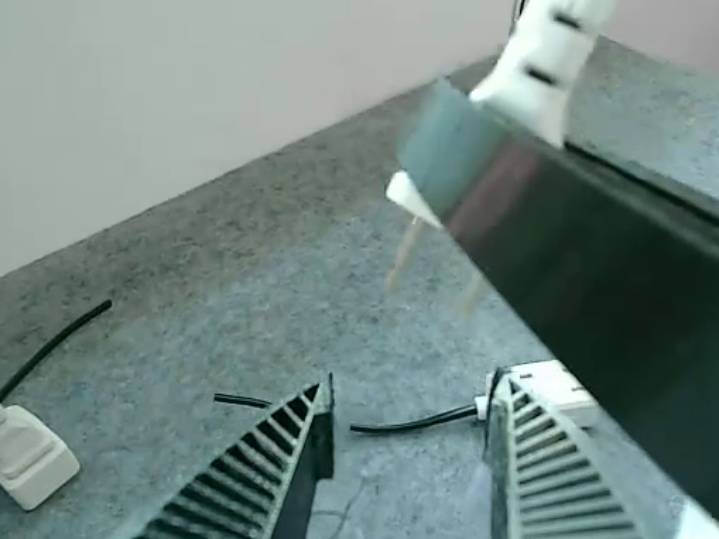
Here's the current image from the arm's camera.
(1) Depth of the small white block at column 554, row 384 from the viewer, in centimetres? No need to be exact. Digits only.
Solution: 30
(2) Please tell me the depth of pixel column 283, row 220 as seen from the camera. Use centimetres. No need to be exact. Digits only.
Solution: 44
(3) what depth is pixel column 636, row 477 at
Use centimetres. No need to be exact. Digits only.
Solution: 28
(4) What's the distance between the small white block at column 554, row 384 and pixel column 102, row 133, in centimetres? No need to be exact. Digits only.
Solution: 33
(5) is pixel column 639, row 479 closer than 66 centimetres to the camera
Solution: yes
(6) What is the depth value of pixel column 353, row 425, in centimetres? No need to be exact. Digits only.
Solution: 31
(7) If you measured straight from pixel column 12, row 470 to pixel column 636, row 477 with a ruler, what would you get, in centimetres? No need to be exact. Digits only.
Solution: 28
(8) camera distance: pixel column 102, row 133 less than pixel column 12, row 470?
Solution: no
